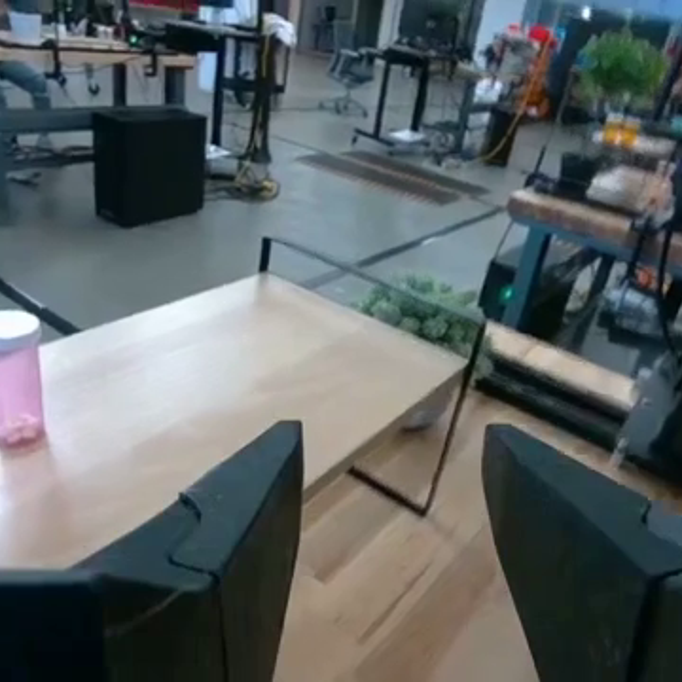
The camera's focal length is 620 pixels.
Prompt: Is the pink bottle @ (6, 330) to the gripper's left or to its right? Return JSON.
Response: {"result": "left"}

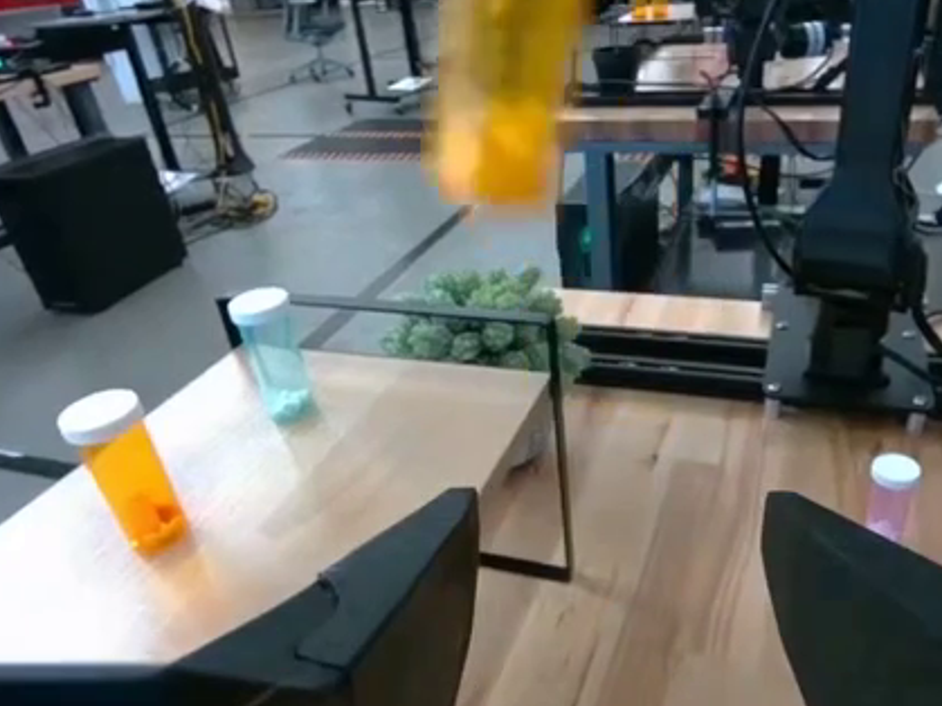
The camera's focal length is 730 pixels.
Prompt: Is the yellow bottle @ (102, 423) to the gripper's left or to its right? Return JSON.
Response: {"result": "left"}

